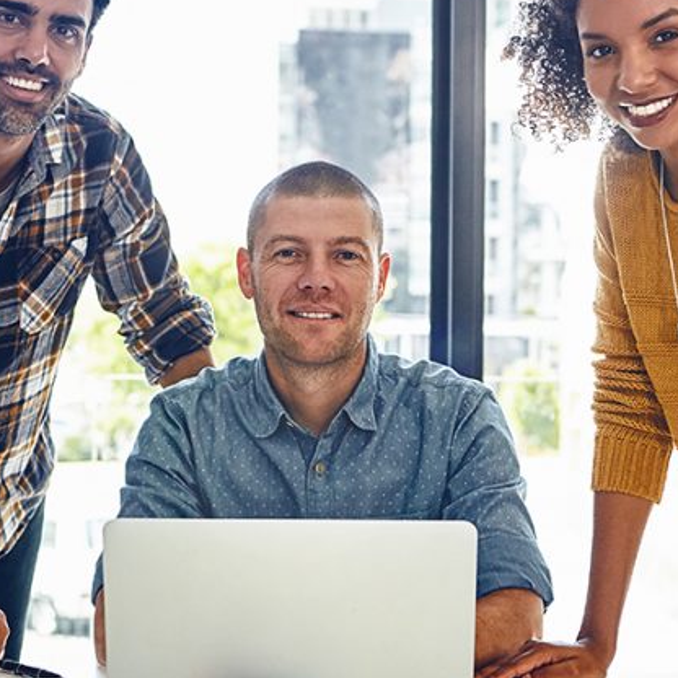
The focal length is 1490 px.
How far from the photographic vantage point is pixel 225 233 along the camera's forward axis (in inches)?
124

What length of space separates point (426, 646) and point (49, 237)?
136 cm

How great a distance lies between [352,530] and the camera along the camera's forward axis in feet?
4.19

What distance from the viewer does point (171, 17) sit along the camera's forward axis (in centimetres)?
308

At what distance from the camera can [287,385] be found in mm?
2087

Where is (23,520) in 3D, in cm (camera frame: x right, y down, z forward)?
(-55, 32, 258)

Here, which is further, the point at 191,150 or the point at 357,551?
the point at 191,150

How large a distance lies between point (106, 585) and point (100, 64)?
1.90 meters

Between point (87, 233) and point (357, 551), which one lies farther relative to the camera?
point (87, 233)

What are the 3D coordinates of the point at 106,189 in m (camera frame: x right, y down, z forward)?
(-0.40, -0.25, 2.53)

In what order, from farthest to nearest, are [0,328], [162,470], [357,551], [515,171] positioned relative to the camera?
[515,171]
[0,328]
[162,470]
[357,551]

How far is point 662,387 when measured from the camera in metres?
1.91

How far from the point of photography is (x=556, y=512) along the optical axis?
3460 millimetres

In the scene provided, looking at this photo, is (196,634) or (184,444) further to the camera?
(184,444)

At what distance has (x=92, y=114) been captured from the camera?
2575 mm

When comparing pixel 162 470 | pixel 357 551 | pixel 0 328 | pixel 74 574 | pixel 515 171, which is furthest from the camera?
pixel 74 574

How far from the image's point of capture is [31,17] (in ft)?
7.88

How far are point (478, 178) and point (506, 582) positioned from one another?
1.15 meters

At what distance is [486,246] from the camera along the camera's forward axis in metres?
2.88

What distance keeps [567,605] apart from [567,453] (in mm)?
453

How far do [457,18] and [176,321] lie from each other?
0.80m

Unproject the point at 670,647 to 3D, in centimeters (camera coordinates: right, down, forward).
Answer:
(80, 74, 360)

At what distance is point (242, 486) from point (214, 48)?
4.40ft
